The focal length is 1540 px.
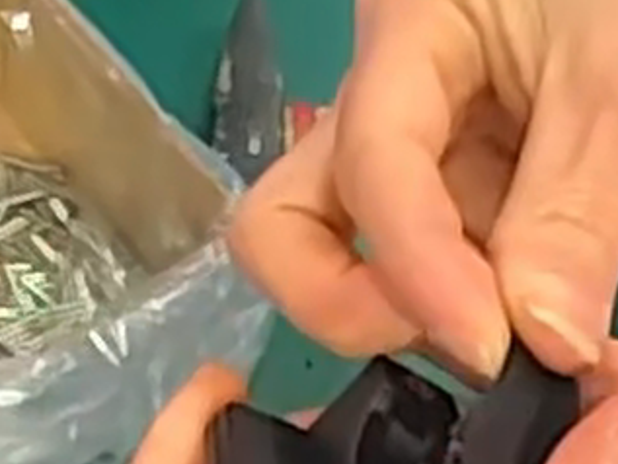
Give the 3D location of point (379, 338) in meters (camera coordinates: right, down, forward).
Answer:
(0.011, 0.017, 0.253)

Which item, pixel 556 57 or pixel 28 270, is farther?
pixel 28 270

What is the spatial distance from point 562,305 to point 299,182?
58 mm

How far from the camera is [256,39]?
47.1cm

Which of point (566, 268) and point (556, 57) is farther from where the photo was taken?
point (556, 57)

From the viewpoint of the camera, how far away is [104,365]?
34.8cm

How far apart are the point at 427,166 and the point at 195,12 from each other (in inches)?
10.34

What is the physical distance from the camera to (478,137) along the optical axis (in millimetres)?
279

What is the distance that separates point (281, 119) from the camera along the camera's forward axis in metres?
0.453

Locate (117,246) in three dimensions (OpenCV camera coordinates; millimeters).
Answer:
(-54, 4, 432)

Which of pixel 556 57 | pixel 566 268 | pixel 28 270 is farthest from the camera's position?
pixel 28 270

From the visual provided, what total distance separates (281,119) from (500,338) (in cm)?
23.1

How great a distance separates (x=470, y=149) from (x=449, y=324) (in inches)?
2.26

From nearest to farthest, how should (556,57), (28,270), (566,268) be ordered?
(566,268), (556,57), (28,270)

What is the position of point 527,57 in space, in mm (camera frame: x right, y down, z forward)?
(36, -29, 258)

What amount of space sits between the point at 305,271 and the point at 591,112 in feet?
0.173

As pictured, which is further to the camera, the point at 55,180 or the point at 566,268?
the point at 55,180

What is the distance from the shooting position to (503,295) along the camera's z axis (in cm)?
23.1

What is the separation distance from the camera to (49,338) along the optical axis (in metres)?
0.415

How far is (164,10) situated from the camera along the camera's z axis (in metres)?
0.488

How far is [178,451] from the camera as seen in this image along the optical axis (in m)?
0.260

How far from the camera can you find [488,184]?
0.279 metres
